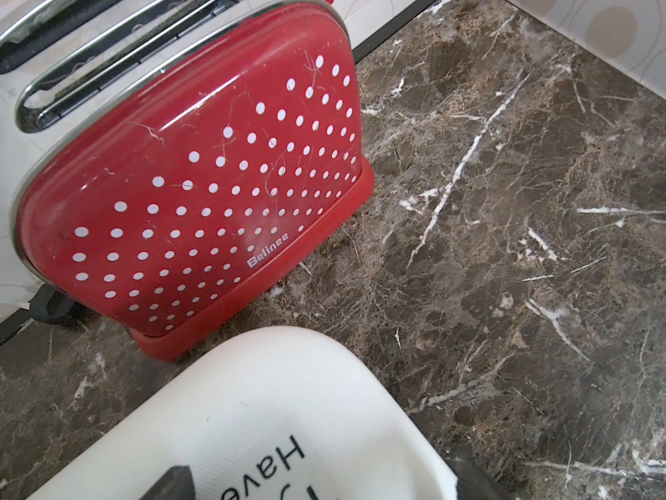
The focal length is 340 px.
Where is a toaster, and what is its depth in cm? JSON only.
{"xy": [162, 119], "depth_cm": 17.5}
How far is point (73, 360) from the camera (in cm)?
33.4
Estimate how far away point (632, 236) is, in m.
0.337
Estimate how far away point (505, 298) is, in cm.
32.6
